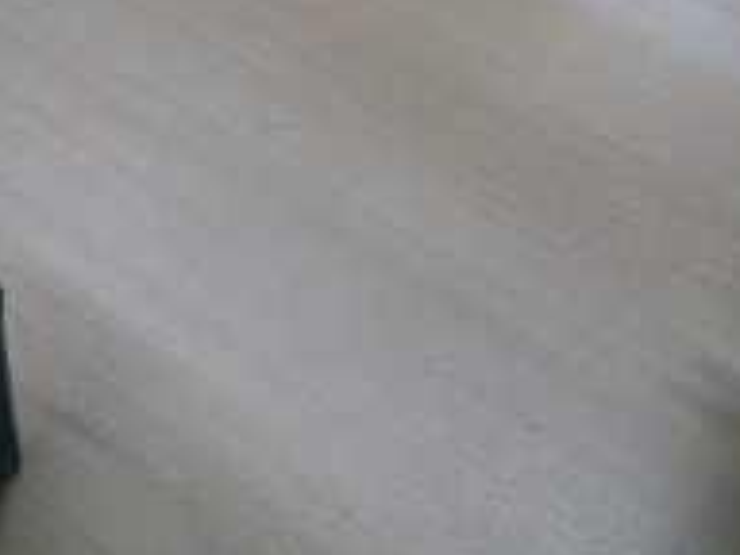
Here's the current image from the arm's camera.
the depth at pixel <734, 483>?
102 mm

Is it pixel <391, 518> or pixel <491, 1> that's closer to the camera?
pixel <391, 518>

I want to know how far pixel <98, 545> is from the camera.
94 mm

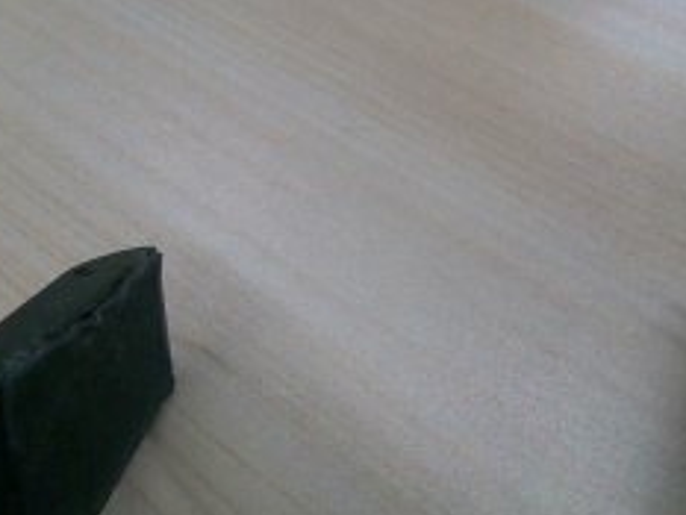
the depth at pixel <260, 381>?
103 mm

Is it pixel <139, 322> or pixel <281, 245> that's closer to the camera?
pixel <139, 322>

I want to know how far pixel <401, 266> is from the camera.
110 mm

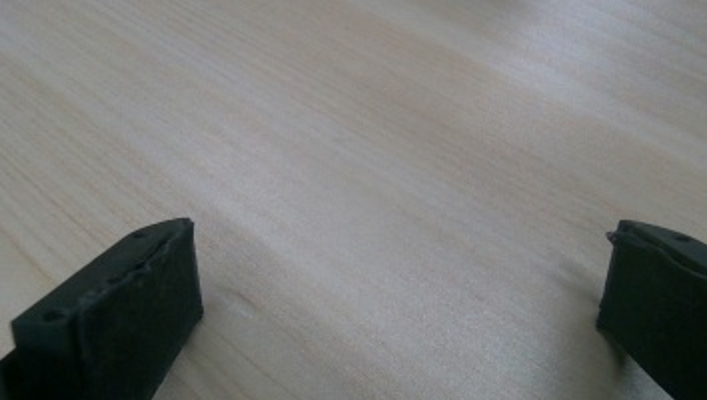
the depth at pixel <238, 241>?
108 mm

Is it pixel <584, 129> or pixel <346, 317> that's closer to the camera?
pixel <346, 317>

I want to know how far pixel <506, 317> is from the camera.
98 mm

